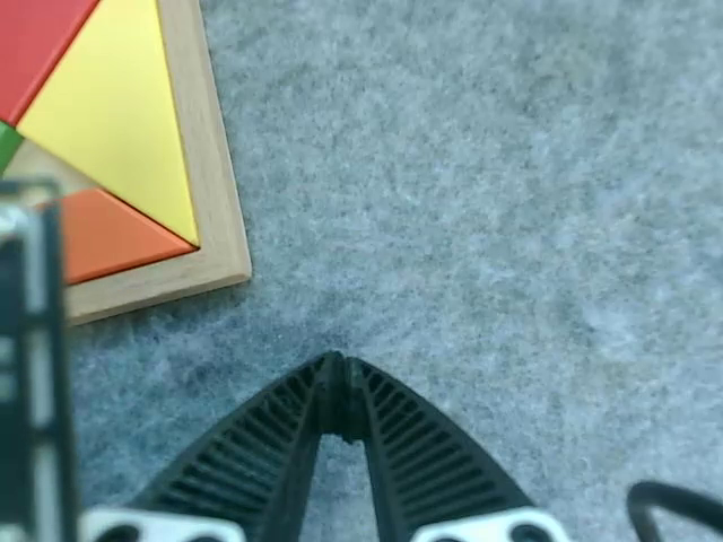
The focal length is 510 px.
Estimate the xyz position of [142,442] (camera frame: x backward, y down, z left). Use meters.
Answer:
(-0.141, 0.047, 0.064)

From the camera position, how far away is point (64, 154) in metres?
0.14

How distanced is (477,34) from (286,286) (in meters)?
0.09

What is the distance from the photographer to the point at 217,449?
0.305 ft

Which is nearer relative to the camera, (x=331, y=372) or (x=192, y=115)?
(x=331, y=372)

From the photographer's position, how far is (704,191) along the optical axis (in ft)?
0.43

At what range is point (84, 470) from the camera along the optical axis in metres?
0.14

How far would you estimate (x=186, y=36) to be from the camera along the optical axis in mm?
147

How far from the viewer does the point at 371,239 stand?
14.1 centimetres

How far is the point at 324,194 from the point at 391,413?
0.07 m

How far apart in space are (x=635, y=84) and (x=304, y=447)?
12.6cm

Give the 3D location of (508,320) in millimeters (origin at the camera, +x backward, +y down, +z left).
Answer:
(-134, 13, -36)

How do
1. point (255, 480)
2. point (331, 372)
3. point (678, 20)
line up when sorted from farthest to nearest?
point (678, 20)
point (331, 372)
point (255, 480)

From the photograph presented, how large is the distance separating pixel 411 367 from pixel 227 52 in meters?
0.11

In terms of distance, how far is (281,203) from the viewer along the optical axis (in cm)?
14.6

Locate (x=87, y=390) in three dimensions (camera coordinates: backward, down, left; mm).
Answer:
(-146, 34, 81)

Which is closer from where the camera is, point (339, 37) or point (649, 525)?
point (649, 525)

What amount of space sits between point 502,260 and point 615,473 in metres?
0.06

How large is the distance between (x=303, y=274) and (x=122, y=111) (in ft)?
0.23

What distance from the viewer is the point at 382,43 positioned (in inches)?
5.88

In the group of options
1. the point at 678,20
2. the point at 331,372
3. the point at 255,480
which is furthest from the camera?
the point at 678,20

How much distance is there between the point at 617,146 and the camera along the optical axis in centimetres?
13.7
